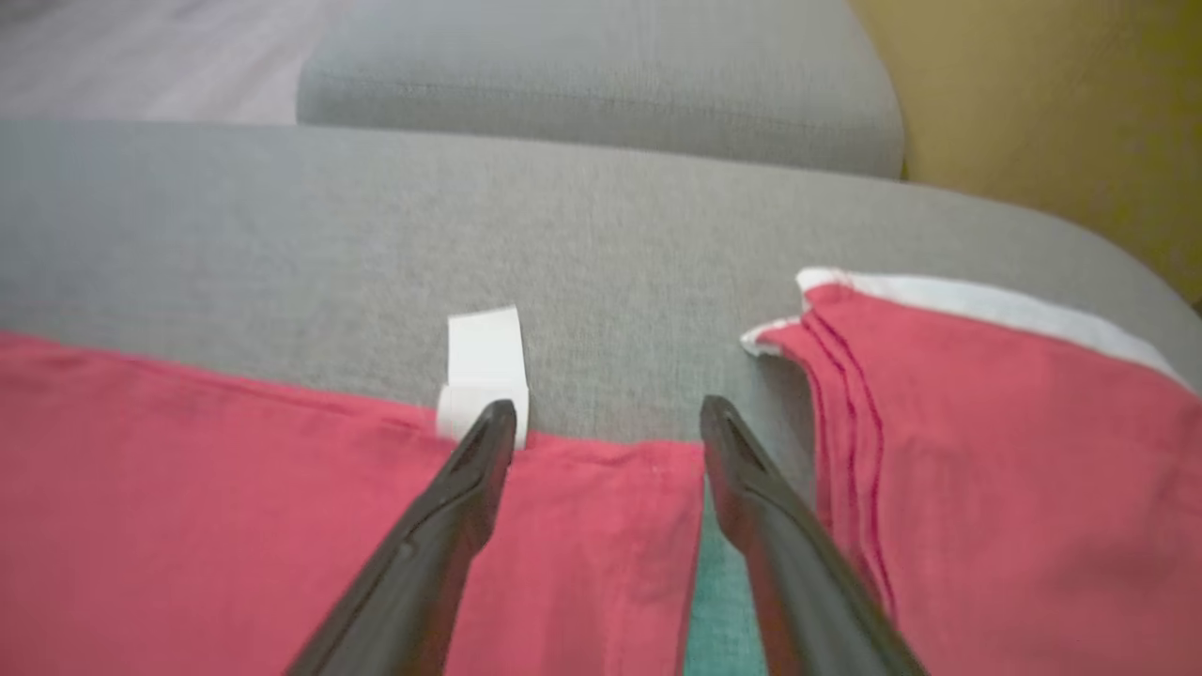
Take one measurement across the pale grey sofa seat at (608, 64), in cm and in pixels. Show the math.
Real size ≈ 49.2 cm
Edge pixels: (325, 38), (892, 91)
Size in the image = √((892 - 325)² + (91 - 38)²) = 569 px
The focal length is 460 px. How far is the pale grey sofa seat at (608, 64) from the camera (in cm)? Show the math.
Distance from the camera = focal length · real size / size in the image = 460 · 49.2 / 569 = 39.8 cm
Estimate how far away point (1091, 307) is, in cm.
21.7
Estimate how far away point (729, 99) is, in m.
0.362
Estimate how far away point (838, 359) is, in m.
0.127
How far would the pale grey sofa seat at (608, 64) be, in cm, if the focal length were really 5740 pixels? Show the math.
Distance from the camera = focal length · real size / size in the image = 5740 · 49.2 / 569 = 496.3 cm
